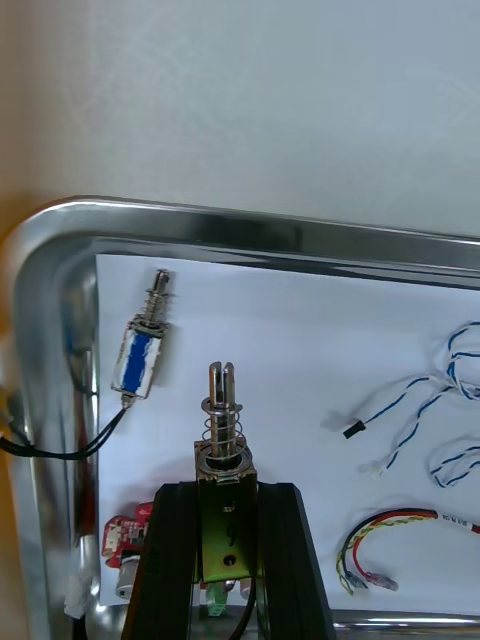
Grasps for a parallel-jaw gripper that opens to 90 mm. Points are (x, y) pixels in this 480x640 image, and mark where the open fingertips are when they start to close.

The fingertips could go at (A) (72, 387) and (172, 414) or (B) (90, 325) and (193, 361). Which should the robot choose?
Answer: B

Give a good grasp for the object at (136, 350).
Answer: [[100, 315], [192, 340]]

